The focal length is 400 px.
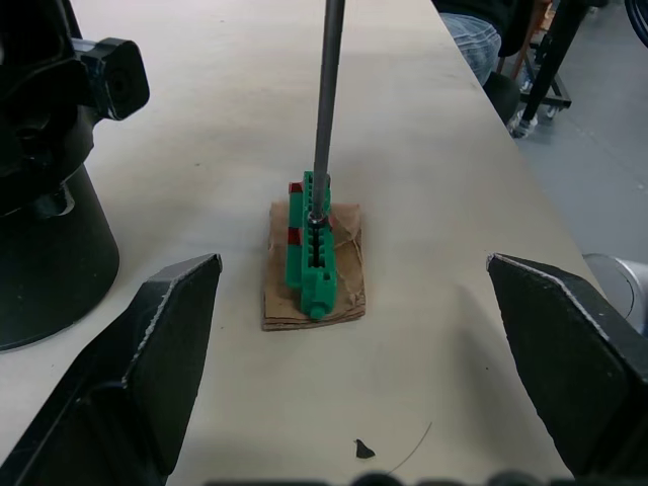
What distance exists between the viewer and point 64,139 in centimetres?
7.6

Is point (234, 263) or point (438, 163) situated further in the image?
point (438, 163)

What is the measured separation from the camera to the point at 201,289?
0.09 meters

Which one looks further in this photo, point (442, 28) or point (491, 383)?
point (442, 28)

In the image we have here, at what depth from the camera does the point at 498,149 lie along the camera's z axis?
0.620 feet

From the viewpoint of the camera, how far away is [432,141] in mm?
189

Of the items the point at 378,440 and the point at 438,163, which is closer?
the point at 378,440

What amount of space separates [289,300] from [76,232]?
0.05 m

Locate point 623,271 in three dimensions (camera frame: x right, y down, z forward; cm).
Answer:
(21.2, 2.3, 27.9)

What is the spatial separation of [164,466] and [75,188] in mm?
63

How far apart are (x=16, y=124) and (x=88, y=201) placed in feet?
0.11

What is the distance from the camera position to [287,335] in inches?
4.19

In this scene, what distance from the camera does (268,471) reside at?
0.08 meters

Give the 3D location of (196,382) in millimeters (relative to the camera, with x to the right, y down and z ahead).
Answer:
(-27, 30, 84)

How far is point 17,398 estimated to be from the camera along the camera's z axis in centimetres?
9.0

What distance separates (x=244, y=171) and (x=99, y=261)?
6.8cm

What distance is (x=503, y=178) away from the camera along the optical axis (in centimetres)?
17.0

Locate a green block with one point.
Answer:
(310, 248)
